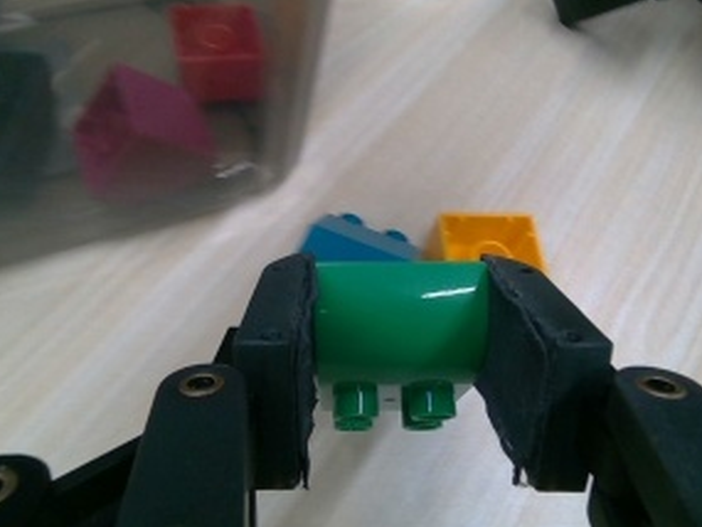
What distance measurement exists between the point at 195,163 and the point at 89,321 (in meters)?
0.06

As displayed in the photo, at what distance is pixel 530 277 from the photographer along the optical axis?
9.6 centimetres

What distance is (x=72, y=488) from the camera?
0.06 metres

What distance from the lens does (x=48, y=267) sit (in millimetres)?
173

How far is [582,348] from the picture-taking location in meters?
0.07

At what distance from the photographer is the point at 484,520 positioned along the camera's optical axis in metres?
0.15

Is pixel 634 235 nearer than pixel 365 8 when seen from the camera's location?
Yes

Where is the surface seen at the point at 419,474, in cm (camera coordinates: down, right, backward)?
(6.2, 2.0, -15.5)

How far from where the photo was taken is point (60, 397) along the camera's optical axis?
154 mm

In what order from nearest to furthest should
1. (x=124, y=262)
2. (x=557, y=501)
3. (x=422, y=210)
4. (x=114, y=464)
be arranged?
(x=114, y=464) < (x=557, y=501) < (x=124, y=262) < (x=422, y=210)

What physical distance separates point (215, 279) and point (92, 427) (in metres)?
0.06

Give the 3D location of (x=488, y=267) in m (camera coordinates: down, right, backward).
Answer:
(0.001, 0.027, -0.103)

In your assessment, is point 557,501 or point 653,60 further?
point 653,60

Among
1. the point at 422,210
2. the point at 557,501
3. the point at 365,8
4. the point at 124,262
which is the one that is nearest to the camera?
the point at 557,501

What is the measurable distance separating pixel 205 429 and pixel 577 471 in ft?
0.18

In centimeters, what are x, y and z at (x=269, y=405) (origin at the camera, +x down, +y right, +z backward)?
(2.0, -1.2, -7.7)

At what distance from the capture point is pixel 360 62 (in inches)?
9.18

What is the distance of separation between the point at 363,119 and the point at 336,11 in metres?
0.07

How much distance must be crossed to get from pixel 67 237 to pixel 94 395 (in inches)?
2.16

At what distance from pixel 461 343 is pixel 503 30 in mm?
208

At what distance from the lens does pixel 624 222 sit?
20.8 cm

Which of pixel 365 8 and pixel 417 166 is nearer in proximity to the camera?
pixel 417 166

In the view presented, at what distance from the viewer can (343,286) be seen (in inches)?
3.96
